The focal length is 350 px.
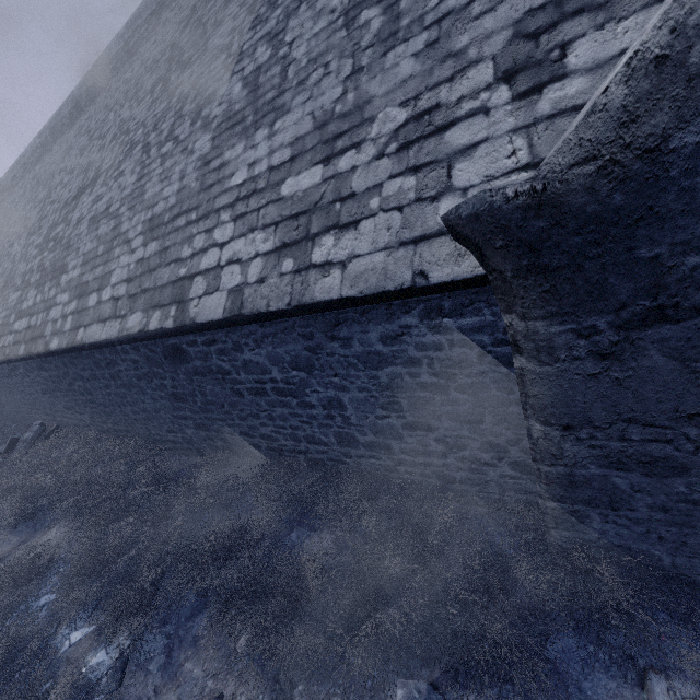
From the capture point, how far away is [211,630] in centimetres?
365

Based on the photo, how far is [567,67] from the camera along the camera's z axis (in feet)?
7.30

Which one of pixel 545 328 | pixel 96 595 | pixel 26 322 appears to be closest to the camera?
pixel 545 328

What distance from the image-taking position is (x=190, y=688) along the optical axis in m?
3.41

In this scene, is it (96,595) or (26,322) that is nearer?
(96,595)

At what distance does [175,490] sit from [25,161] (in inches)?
649

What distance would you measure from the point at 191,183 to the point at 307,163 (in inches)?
89.5

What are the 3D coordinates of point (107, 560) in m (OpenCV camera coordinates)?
(-3.44, 2.99, 4.98)

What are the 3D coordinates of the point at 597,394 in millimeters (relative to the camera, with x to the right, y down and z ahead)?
(1494, 267, 2111)

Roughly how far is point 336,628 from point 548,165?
12.6ft

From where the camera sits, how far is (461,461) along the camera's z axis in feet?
11.8

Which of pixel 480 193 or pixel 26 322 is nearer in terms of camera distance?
pixel 480 193

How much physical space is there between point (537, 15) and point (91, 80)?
45.1 feet

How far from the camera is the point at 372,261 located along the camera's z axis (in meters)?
2.74

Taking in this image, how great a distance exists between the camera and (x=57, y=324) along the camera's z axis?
6.75 meters

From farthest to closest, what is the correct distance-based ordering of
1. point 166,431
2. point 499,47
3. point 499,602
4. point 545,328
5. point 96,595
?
point 166,431
point 96,595
point 499,602
point 499,47
point 545,328

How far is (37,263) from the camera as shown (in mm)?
8820

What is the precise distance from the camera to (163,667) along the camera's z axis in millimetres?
3678

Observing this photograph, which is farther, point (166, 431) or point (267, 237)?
point (166, 431)

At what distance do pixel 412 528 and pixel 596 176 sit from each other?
345 cm

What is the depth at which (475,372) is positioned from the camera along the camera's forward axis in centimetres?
292

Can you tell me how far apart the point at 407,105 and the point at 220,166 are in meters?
2.68

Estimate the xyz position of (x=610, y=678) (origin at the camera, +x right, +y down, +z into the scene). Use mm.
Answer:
(1841, 2320, 2471)
